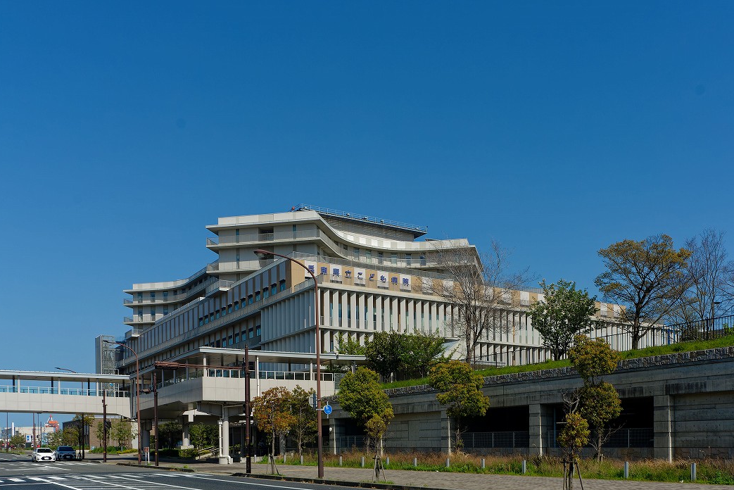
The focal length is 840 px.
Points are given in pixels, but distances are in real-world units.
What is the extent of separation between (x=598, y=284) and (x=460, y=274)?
52.7 feet

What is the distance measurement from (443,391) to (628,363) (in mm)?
12648

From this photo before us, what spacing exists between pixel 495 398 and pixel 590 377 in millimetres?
11669

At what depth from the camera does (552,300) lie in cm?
6387

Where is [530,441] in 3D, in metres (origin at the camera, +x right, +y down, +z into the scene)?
(8.16, 9.82, 41.89)

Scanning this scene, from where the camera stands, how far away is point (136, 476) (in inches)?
1842

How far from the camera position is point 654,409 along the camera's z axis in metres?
35.0

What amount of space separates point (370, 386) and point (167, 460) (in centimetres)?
2961

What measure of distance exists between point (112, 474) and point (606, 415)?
31.0m

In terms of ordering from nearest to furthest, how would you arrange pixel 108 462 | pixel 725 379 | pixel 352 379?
pixel 725 379 < pixel 352 379 < pixel 108 462

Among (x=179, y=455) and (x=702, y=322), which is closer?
(x=702, y=322)

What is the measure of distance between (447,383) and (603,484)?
17.9 meters

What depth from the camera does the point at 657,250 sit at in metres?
60.8

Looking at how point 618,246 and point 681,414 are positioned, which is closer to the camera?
point 681,414

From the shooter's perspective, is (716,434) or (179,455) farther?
(179,455)

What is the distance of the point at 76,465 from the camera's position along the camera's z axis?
238 feet

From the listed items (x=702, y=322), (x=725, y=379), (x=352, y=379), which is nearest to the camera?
(x=725, y=379)

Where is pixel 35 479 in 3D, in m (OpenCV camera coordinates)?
(-17.04, 12.07, 44.31)

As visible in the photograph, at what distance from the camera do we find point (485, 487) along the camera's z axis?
28.4 metres

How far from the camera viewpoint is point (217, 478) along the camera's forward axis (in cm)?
4317

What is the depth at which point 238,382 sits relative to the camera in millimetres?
74842

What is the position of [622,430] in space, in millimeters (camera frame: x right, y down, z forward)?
(11499, 8345, 37578)

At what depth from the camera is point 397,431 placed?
181 feet
